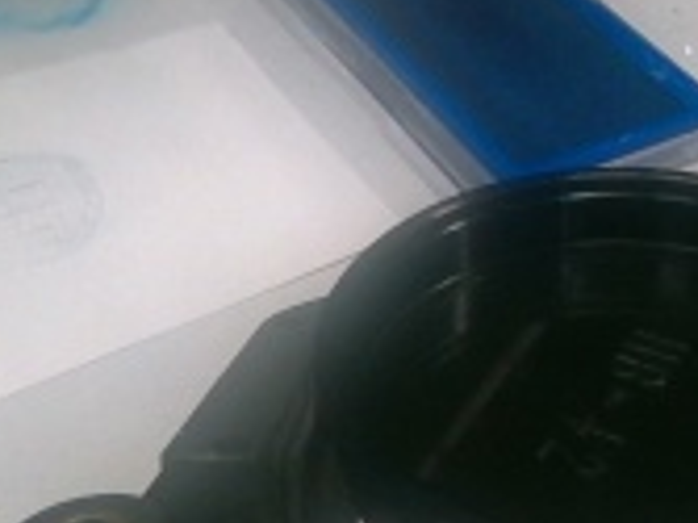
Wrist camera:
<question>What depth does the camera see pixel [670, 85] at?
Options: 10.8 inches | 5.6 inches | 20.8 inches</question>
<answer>10.8 inches</answer>
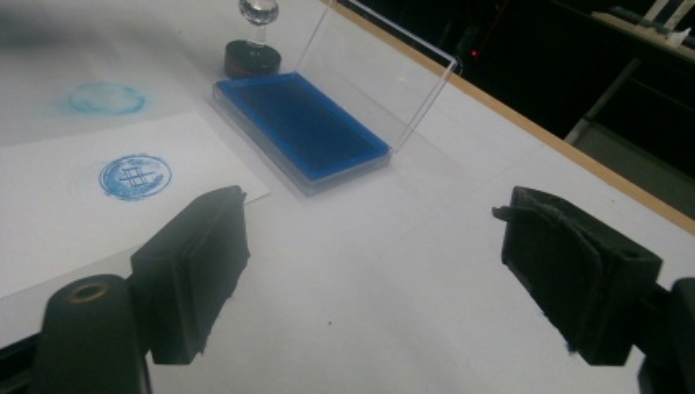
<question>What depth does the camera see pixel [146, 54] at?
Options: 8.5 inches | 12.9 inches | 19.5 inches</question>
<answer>12.9 inches</answer>
